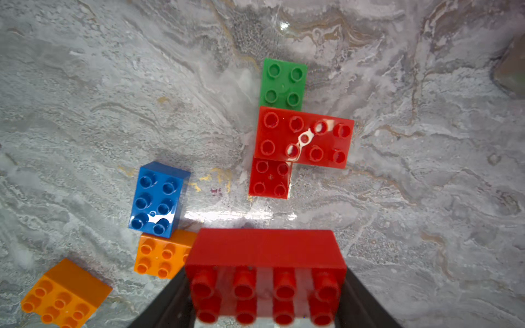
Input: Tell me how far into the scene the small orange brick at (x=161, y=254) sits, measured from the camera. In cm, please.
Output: It's 14.7 cm away.
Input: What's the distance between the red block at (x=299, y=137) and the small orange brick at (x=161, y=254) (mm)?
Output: About 137 mm apart.
